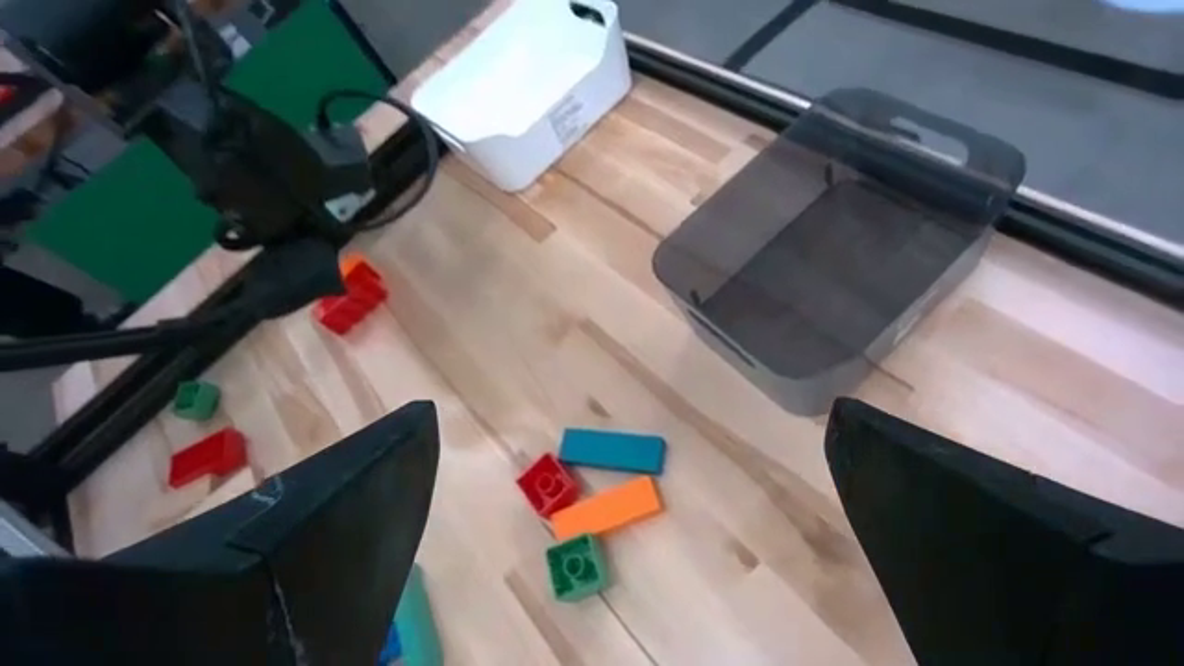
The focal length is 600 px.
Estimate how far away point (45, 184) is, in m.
1.260
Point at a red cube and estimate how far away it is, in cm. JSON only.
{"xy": [548, 483], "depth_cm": 41.6}
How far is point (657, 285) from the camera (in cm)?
48.3
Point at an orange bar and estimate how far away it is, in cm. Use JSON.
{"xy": [626, 502], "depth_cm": 39.1}
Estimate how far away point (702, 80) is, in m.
0.565
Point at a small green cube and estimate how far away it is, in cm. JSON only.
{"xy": [578, 565], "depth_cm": 38.3}
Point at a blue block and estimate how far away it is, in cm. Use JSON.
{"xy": [622, 452], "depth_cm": 41.0}
